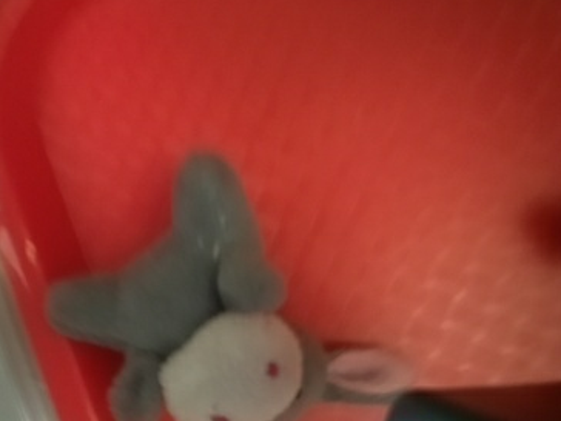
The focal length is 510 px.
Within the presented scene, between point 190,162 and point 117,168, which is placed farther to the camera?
point 117,168

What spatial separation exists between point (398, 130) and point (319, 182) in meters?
0.025

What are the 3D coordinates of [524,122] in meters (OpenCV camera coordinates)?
(0.064, -0.023, 0.144)

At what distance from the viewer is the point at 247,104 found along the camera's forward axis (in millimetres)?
144

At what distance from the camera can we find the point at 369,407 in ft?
0.434

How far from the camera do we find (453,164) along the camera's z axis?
0.468 feet

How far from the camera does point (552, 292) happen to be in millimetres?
138

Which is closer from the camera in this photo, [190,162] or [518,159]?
[190,162]

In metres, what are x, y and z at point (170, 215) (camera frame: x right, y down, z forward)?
(-0.030, 0.001, 0.139)

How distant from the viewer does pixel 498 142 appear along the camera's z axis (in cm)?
14.4

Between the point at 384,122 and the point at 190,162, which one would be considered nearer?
the point at 190,162

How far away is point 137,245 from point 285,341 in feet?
0.183

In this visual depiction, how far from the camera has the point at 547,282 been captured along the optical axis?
139 mm

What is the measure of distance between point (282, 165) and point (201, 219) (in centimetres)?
3.8

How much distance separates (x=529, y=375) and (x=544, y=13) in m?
0.096

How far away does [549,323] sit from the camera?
0.137 meters

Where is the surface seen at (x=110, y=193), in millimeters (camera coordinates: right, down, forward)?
(-47, -5, 140)

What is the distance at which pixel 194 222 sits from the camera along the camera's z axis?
111 millimetres

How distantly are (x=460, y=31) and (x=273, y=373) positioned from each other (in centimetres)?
10.5

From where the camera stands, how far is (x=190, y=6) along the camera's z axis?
14.8 centimetres

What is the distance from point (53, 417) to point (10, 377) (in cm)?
1.7
